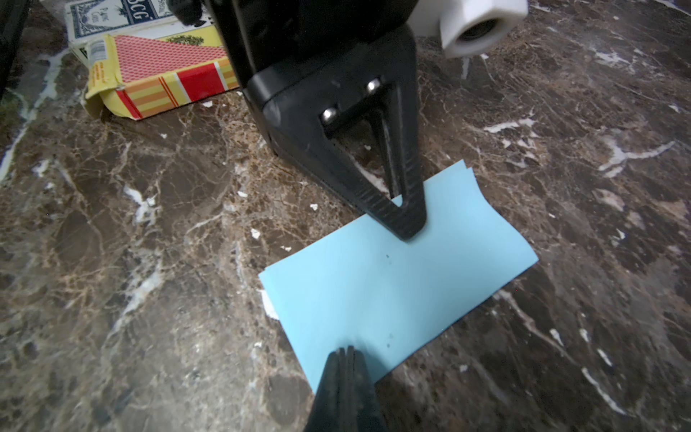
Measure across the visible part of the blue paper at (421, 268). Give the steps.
True size ≈ 12.6 cm
Edge pixels: (290, 341), (506, 222)
Size in pixels = √((506 - 290)² + (341 - 222)²) = 247 px
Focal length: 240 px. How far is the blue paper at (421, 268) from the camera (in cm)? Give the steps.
Distance from the camera = focal length · true size / size in pixels = 240 · 12.6 / 247 = 12.2 cm
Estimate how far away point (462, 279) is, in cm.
11.8
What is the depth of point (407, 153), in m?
0.11
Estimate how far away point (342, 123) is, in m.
0.10
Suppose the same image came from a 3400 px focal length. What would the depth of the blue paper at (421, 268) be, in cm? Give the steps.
Distance from the camera = focal length · true size / size in pixels = 3400 · 12.6 / 247 = 173.4 cm
